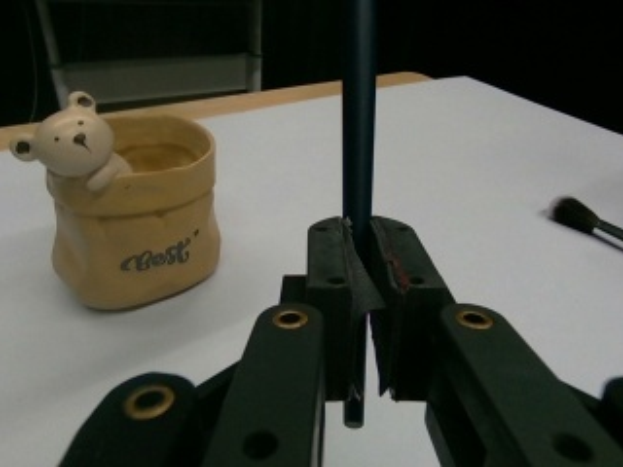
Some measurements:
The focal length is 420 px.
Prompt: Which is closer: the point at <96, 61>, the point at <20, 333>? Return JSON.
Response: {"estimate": "point at <20, 333>"}

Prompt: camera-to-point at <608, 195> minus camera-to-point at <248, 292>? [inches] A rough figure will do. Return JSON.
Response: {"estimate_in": 6}

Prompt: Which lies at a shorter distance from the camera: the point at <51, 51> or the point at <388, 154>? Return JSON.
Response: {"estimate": "point at <388, 154>"}

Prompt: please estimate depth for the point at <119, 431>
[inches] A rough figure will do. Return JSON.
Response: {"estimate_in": 2}

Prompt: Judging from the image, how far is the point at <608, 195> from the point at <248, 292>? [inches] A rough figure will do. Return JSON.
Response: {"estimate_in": 13}

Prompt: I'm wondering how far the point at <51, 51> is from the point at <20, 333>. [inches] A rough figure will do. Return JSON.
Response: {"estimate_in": 59}

